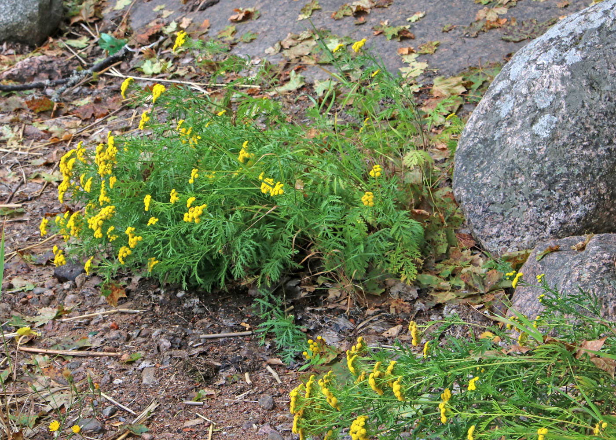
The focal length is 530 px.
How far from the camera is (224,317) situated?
3297 millimetres

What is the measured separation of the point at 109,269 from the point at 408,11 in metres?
4.25

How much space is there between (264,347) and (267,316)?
25 cm

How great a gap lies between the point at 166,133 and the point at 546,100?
3.41 meters

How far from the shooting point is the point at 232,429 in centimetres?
246

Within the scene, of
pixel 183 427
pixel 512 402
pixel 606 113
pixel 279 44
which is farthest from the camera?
pixel 279 44

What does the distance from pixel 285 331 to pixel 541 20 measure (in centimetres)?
413

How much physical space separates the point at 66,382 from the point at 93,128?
349cm

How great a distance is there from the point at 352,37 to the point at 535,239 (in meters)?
3.31

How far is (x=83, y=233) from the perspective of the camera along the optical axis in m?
3.26

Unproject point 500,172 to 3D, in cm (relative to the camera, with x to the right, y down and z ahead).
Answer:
(117, -29, 324)

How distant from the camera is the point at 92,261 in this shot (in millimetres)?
3639

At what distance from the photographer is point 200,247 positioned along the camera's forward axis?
3.00 m

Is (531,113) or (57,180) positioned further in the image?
(57,180)

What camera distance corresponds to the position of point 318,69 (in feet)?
18.1

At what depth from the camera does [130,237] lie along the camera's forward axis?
2.90 m

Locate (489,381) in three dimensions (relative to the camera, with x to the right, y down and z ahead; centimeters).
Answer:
(61, 54, 178)

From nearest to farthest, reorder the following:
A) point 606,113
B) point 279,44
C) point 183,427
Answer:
1. point 183,427
2. point 606,113
3. point 279,44

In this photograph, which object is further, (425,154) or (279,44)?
(279,44)

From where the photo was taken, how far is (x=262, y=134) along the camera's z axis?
10.9ft

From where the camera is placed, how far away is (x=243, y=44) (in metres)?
6.09

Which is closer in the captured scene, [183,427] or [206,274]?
[183,427]

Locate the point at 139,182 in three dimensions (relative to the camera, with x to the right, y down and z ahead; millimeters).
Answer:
(-1011, -226, 3193)
